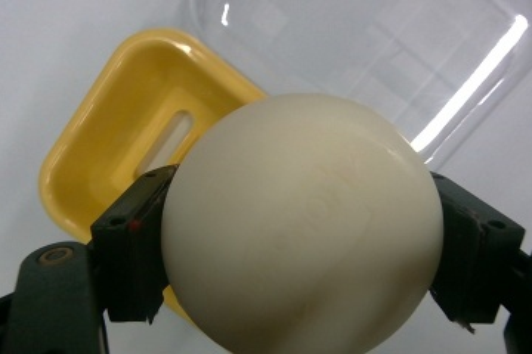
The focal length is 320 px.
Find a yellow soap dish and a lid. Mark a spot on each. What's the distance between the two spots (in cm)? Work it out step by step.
Yellow soap dish: at (130, 126), depth ≈ 14.4 cm
Lid: at (404, 67), depth ≈ 14.8 cm
Gap across the image ≈ 12.8 cm
Depth gap = 14.8 − 14.4 = 0.4 cm
Distance = √(gap across the image² + depth gap²) = √(12.8² + 0.4²) = 12.8 cm
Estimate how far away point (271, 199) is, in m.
0.068
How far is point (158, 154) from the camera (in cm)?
15.1
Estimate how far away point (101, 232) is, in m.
0.067
